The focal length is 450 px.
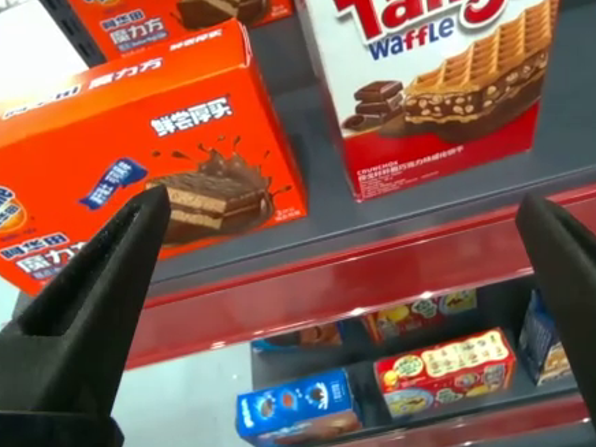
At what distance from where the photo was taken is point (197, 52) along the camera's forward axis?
188 millimetres

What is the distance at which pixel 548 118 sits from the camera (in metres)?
0.240

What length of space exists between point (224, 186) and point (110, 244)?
0.398 feet

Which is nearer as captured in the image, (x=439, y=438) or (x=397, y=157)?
(x=397, y=157)

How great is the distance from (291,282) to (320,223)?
3.5 centimetres

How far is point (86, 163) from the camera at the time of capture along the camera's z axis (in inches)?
7.85

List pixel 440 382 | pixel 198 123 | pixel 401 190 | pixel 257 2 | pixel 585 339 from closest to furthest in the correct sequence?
1. pixel 585 339
2. pixel 198 123
3. pixel 401 190
4. pixel 257 2
5. pixel 440 382

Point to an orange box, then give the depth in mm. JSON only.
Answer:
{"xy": [104, 142], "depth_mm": 193}

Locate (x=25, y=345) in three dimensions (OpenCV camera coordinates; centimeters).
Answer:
(-4.7, 2.1, 7.7)

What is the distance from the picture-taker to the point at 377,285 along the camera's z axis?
0.766 ft

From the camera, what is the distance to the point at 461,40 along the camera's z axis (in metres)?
0.177

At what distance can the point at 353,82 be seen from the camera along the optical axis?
184 mm

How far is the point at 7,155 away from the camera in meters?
0.191

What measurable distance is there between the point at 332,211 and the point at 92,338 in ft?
0.565

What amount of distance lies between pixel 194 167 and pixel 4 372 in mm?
145

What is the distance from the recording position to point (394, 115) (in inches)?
7.86

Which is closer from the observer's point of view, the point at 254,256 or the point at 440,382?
the point at 254,256

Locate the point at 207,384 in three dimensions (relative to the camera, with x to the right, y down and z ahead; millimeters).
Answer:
(-234, 417, 1149)
